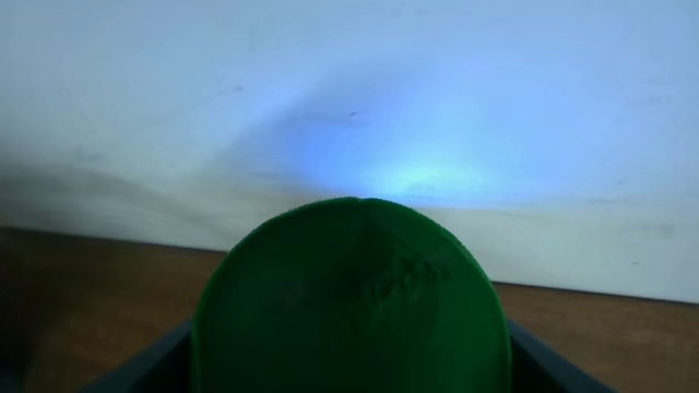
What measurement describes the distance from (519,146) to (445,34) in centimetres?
8.2

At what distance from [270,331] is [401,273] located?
0.030 metres

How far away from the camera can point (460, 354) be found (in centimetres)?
7.2

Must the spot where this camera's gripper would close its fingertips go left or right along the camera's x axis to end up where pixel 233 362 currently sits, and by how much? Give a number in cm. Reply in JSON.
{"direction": "left", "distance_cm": 2.3}

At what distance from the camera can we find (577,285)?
30.2 cm

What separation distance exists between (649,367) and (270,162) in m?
0.320

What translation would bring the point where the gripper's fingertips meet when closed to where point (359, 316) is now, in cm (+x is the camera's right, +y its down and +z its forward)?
(0.3, -1.0, -2.2)

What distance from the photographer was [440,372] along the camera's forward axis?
7.2 cm

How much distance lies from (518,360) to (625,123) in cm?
16.4

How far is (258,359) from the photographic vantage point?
72mm

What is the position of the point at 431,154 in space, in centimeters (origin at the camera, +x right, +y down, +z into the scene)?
(5.5, -2.6, 22.7)

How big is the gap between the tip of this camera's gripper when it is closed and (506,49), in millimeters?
143

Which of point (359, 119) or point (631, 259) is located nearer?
point (359, 119)

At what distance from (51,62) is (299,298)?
297 millimetres

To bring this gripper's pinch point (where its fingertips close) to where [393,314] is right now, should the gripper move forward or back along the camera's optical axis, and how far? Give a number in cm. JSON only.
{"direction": "back", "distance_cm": 2.2}

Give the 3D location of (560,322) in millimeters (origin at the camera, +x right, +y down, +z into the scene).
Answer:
(177, 105, 290)

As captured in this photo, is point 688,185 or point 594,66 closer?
point 594,66

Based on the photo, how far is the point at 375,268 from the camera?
0.250 feet

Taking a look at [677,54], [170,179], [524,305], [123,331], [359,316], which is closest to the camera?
[359,316]

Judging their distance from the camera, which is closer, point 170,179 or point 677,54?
point 677,54

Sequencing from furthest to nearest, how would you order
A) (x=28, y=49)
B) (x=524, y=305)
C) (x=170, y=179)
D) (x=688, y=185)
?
1. (x=170, y=179)
2. (x=524, y=305)
3. (x=28, y=49)
4. (x=688, y=185)

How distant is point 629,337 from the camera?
270 millimetres

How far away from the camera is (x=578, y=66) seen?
6.28 inches

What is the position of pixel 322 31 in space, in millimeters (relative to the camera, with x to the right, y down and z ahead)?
(-12, -83, 179)

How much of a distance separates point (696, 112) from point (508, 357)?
6.75 inches

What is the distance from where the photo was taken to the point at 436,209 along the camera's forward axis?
0.890ft

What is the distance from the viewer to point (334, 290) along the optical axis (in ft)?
0.247
